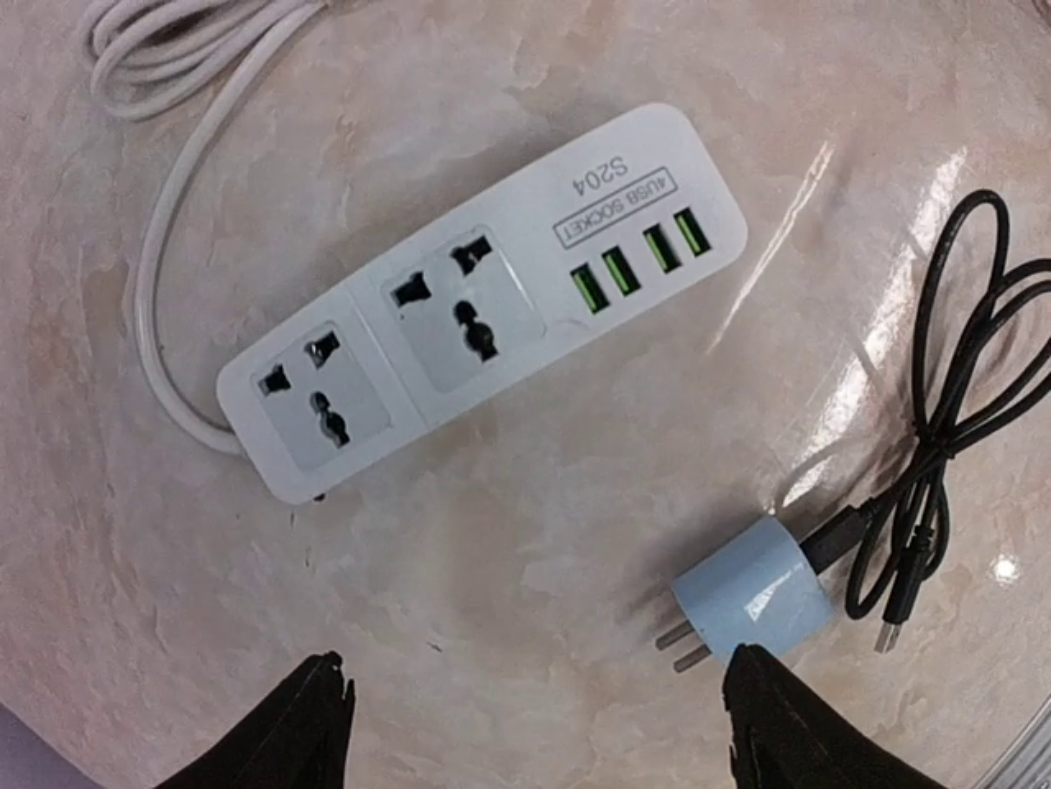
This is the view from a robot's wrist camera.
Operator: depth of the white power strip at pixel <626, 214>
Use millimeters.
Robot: Depth: 144 millimeters.
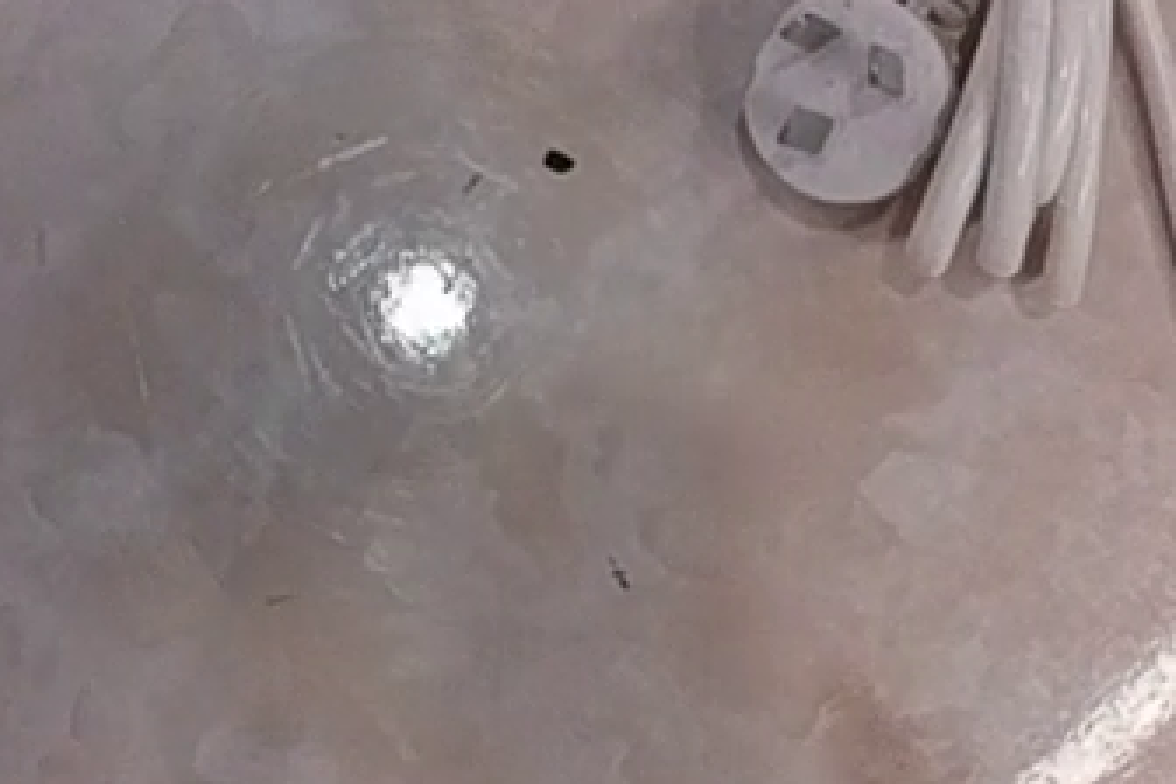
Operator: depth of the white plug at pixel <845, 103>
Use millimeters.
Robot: Depth: 189 millimeters.
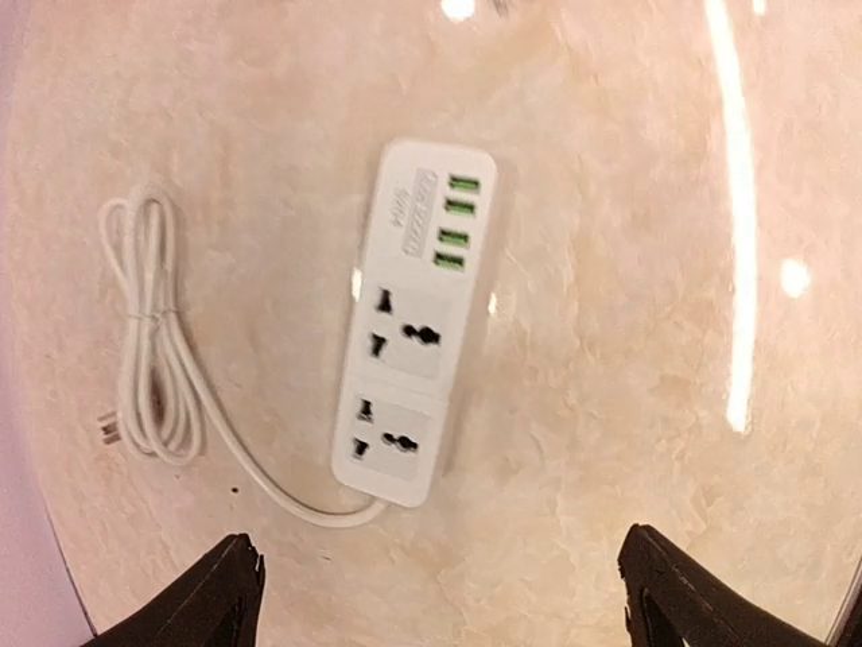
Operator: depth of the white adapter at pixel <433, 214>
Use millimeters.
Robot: Depth: 187 millimeters.
